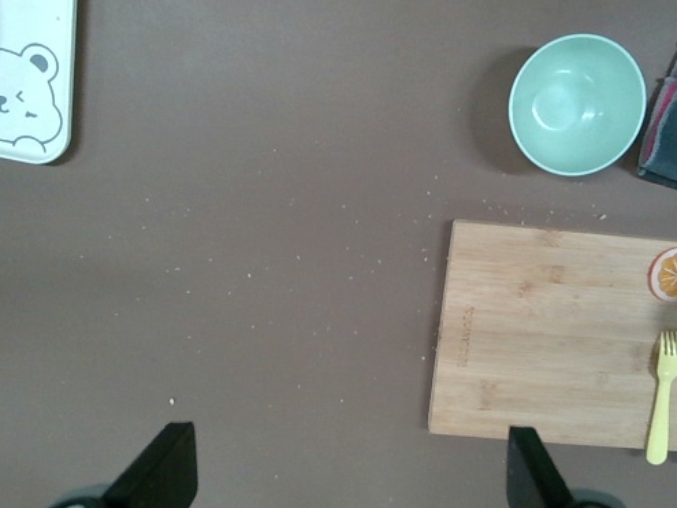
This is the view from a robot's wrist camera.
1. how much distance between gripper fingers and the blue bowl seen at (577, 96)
About 16.7 inches.
